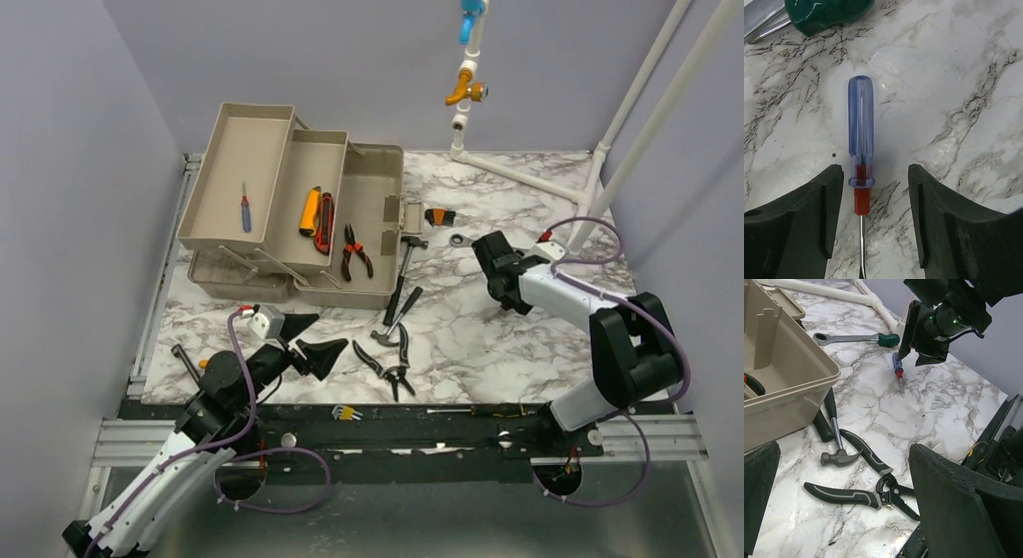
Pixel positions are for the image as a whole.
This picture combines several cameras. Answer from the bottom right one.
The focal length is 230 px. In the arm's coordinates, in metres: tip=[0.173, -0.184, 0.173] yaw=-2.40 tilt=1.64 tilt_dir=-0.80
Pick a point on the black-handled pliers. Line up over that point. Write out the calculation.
Black-handled pliers: pixel (865, 494)
Where the gripper would land: (804, 531)
Error right in the picture ~ 0.071 m
Error up in the picture ~ 0.051 m
Picture right, in the arm's axes = (cos(yaw), sin(yaw)) = (cos(-2.40), sin(-2.40)) = (-0.737, -0.675)
Picture up, in the arm's axes = (-sin(yaw), cos(yaw)) = (0.675, -0.737)
Move = error right * picture right + error up * picture up = 0.071 * (-0.737, -0.675) + 0.051 * (0.675, -0.737) = (-0.018, -0.086) m
Goal = tip + move = (0.173, -0.184) + (-0.018, -0.086) = (0.155, -0.270) m
Length of the move = sqrt((-0.018)**2 + (-0.086)**2) = 0.088 m
Lined up before the move (within 0.02 m)? 0.088 >= 0.02, so no
